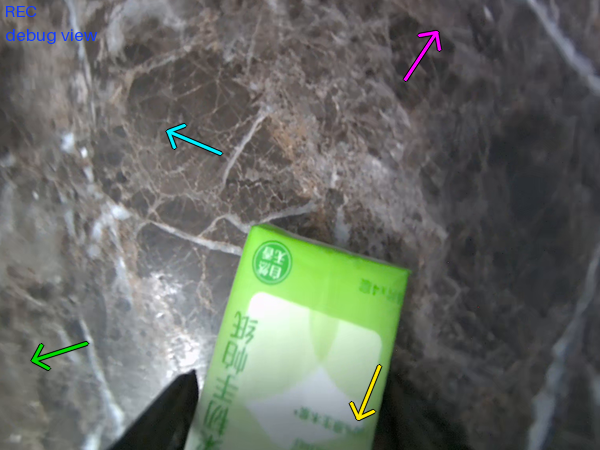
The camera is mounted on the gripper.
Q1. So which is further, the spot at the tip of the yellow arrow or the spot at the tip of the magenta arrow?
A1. The more distant is the spot at the tip of the magenta arrow.

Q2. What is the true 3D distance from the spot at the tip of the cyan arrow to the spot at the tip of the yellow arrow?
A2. Just about 125 mm.

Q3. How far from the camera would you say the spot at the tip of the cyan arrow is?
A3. Maybe 119 mm.

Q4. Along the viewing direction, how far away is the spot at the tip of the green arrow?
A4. It's roughly 108 mm from the lens.

